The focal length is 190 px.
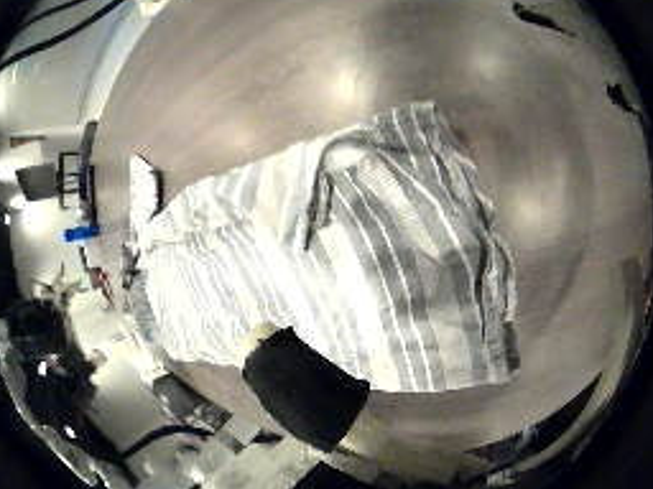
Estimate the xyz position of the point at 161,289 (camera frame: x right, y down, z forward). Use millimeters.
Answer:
(-285, 88, 265)

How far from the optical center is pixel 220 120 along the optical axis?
0.17 metres

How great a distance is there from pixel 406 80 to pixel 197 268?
293 mm

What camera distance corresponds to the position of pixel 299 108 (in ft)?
0.45

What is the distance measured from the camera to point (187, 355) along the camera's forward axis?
24.5cm

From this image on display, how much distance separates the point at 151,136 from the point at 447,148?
43.1cm

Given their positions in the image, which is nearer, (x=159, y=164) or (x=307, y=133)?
(x=307, y=133)

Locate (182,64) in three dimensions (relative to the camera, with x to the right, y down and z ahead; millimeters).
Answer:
(-225, -280, 168)

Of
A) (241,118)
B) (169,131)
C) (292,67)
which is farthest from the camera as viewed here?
(169,131)

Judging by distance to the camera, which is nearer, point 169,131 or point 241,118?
point 241,118

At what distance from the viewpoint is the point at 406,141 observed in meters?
0.11

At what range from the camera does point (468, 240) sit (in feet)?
0.34

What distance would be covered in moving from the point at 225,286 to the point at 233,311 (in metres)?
0.03

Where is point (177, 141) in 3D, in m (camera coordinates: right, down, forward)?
(-0.211, -0.142, 0.200)

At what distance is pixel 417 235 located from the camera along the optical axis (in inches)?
4.42

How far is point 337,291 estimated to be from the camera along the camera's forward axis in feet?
0.52

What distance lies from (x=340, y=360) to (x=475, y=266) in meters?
0.14

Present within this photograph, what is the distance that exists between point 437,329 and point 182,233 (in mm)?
239

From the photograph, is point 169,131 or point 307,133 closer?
point 307,133

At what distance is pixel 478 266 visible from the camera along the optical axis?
0.10 m

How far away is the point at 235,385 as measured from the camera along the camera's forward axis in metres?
0.30

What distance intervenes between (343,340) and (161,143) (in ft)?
1.23

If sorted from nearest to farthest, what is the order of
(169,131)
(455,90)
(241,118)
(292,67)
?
1. (455,90)
2. (292,67)
3. (241,118)
4. (169,131)
